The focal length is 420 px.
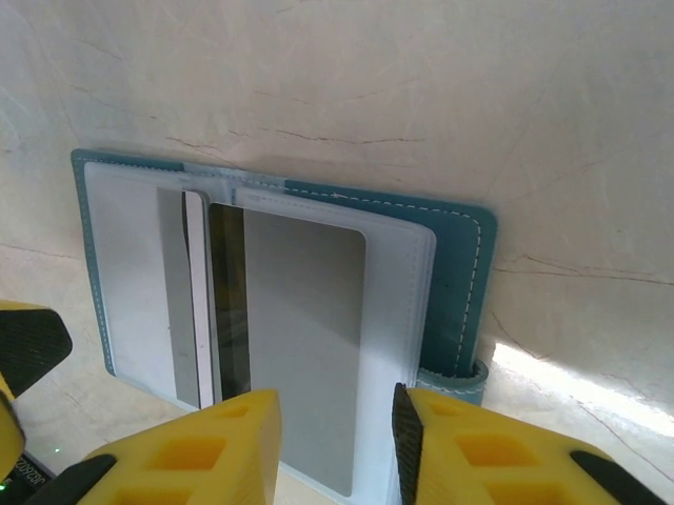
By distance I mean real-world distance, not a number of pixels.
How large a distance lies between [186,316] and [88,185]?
0.064m

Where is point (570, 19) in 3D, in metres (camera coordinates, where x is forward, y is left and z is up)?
(0.082, -0.048, 0.047)

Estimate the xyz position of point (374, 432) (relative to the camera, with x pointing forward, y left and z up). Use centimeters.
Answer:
(11.5, -1.2, -5.0)

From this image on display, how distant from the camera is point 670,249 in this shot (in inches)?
3.34

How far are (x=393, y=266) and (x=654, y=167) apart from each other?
0.057 meters

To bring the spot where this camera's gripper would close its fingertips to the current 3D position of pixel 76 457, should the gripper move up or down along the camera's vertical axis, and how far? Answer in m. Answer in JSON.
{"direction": "down", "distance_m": 0.090}

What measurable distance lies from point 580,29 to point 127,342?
183 mm

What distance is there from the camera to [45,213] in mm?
191

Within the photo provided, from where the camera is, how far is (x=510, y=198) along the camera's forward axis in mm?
96

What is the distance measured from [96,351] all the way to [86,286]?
36 millimetres

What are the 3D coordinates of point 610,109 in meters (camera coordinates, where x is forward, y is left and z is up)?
(0.083, -0.056, 0.029)

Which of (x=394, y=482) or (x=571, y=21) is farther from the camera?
(x=394, y=482)

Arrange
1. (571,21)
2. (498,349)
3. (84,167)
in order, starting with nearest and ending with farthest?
(571,21) → (498,349) → (84,167)

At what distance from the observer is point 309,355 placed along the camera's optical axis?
0.121 metres

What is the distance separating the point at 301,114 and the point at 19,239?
181 mm

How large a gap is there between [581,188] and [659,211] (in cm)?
1.5

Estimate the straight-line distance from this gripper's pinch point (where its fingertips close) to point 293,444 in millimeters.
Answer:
52

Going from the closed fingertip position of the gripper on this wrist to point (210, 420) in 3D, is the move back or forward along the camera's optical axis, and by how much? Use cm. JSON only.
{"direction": "back", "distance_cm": 1.9}

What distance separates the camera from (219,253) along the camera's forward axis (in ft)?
0.421

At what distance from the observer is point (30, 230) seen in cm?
20.3

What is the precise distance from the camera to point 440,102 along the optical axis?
0.321ft

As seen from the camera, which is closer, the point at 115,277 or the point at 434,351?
the point at 434,351

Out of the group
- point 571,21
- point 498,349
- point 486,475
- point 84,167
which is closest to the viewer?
point 486,475

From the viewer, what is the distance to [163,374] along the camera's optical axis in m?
0.167

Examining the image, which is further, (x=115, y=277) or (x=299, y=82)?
(x=115, y=277)

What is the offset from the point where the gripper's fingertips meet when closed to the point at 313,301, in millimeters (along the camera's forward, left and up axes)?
(21, 7, 22)

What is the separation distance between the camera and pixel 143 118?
145mm
